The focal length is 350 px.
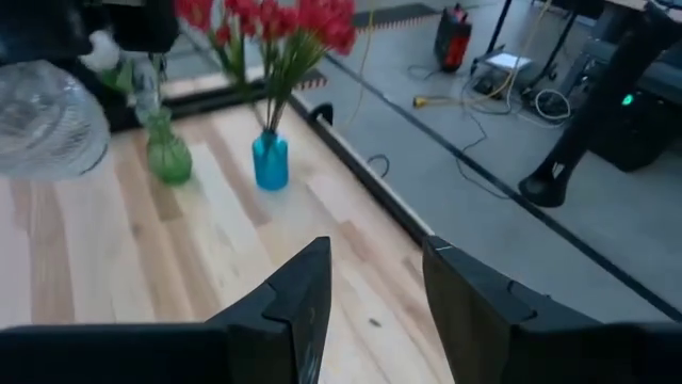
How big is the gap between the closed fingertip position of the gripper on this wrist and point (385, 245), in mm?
489

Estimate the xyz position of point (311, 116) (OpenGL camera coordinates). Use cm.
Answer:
(-8.2, 18.1, -81.0)

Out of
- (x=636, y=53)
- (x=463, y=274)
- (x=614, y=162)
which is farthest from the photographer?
(x=614, y=162)

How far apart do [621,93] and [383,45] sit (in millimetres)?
2310

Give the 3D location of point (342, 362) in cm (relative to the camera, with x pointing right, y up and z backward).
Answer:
(-0.5, -22.0, -44.7)

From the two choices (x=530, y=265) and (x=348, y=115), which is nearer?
(x=530, y=265)

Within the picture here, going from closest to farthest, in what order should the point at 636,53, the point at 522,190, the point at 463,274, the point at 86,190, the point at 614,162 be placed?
1. the point at 463,274
2. the point at 86,190
3. the point at 636,53
4. the point at 522,190
5. the point at 614,162

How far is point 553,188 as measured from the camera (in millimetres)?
1914

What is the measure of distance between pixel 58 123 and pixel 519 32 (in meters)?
4.265

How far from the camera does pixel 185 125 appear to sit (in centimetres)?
77.0

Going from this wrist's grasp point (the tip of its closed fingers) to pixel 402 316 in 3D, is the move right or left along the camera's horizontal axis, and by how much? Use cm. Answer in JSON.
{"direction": "right", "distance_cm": 7.1}

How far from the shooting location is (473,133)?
2.451 m

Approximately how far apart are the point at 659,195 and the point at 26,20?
290.6 cm

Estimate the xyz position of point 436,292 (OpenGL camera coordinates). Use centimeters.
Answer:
(2.4, -2.7, -9.2)

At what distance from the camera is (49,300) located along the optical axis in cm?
46.0

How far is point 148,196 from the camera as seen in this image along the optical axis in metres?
0.609

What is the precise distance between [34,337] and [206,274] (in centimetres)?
52.2

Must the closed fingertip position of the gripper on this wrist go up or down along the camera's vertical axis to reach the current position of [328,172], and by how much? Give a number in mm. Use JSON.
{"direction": "up", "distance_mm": 63}

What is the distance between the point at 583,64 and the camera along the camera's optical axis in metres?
2.585

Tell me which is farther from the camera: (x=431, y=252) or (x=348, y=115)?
(x=348, y=115)

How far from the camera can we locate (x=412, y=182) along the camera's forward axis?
6.586 feet

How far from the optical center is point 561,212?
195.0 centimetres

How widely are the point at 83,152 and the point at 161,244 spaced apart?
0.361 metres

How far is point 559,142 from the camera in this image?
1825 millimetres

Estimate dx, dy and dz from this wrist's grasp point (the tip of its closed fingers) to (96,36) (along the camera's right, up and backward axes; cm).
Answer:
(-15.7, 11.1, -9.0)

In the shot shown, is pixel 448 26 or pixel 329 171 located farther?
pixel 448 26

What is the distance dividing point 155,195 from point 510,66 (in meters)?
3.071
